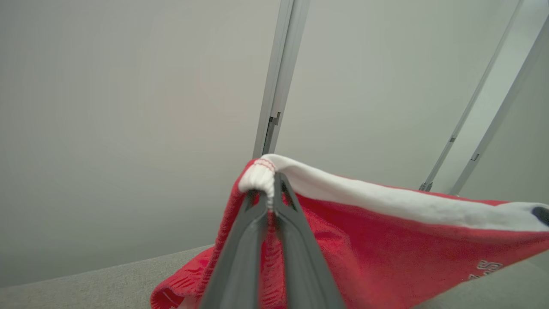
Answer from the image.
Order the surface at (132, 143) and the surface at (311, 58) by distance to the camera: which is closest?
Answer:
It looks like the surface at (132, 143) is nearer.
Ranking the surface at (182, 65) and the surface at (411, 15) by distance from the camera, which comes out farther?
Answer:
That would be the surface at (411, 15).
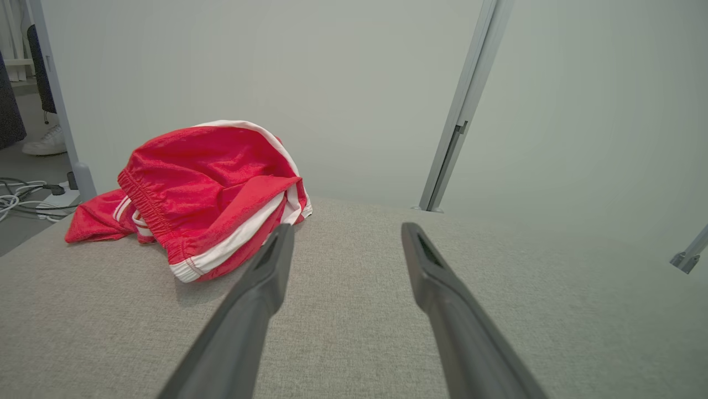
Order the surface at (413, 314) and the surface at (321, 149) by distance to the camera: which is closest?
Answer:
It looks like the surface at (413, 314) is nearer.
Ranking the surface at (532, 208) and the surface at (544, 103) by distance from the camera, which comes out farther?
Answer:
That would be the surface at (532, 208).
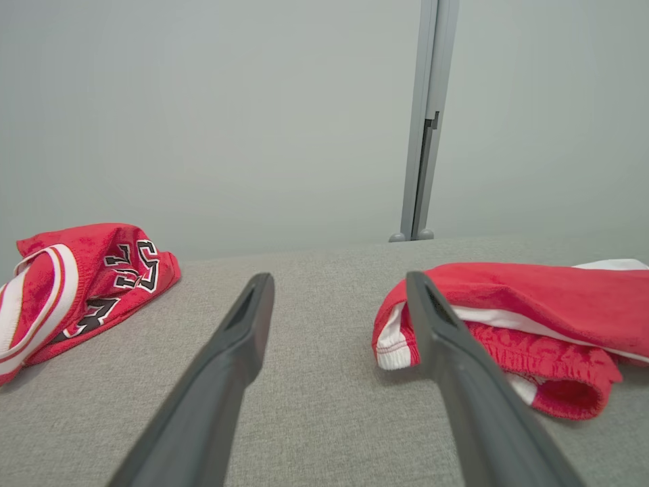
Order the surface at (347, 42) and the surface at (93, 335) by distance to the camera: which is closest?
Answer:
It looks like the surface at (93, 335) is nearer.
